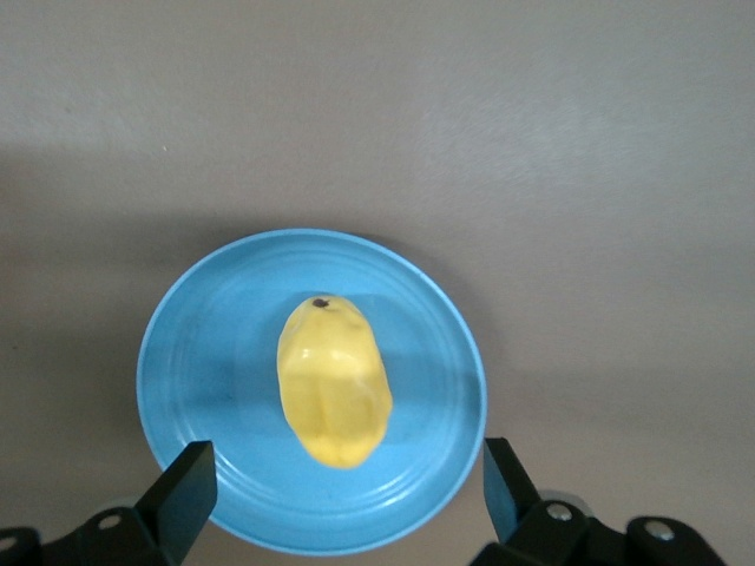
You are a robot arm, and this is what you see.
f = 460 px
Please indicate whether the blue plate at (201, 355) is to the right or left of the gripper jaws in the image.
left
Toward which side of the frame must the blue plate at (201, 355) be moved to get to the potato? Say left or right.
right
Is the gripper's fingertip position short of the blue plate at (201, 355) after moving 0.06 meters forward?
yes
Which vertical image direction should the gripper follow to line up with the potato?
up
